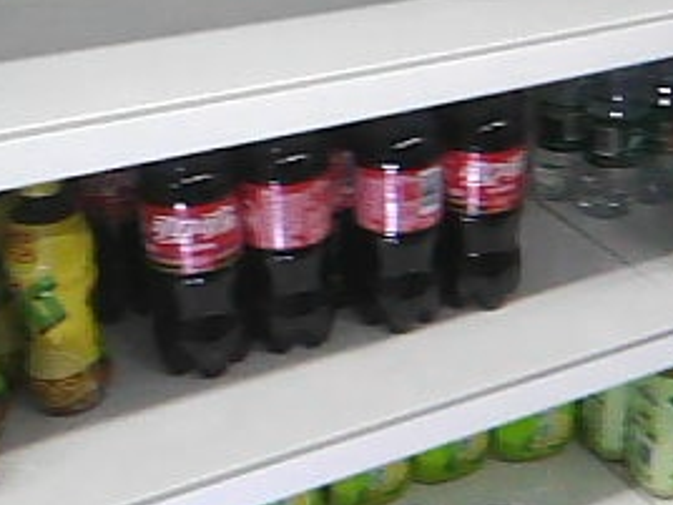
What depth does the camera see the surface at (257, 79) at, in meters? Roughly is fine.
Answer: 0.83 meters.
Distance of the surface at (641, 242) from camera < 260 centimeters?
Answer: Yep.
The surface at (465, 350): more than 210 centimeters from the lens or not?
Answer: Nope.
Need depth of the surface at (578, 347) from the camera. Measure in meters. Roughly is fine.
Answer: 1.07 meters.
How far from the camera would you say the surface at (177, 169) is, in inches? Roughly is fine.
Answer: 39 inches.
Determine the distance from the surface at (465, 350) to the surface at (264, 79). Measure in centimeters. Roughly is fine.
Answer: 35 centimeters.
